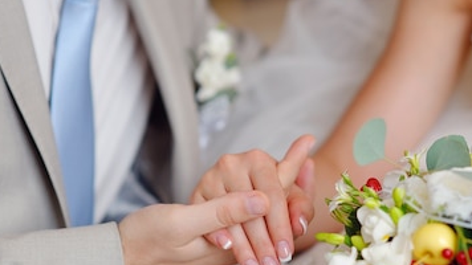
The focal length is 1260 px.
1. Please tell me the depth of the small white flower arrangement as seen from the camera.
A. 2 feet
B. 4 feet
C. 8 feet
B
